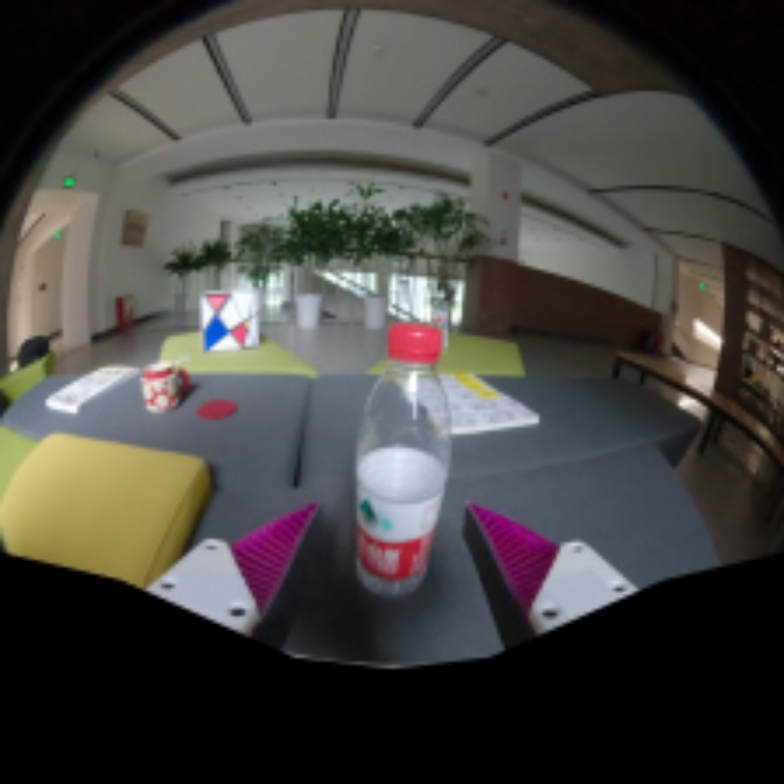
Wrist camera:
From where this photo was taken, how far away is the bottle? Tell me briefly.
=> Approximately 17.8 cm.
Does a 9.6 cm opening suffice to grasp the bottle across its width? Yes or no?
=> yes
